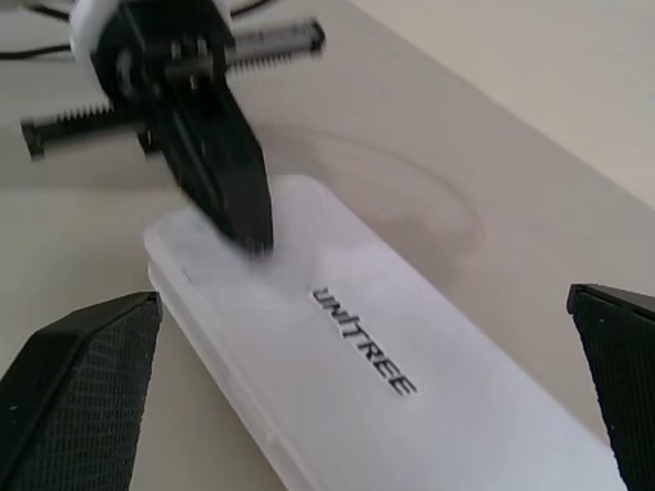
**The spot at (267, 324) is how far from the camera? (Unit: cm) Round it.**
I'd say 22 cm.

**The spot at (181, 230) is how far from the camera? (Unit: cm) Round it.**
I'd say 25 cm.

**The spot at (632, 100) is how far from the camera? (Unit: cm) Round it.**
I'd say 45 cm.

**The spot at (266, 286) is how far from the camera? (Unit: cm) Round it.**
I'd say 23 cm.

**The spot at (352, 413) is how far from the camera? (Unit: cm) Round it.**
I'd say 19 cm.

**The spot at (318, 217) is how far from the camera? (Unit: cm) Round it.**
I'd say 26 cm.

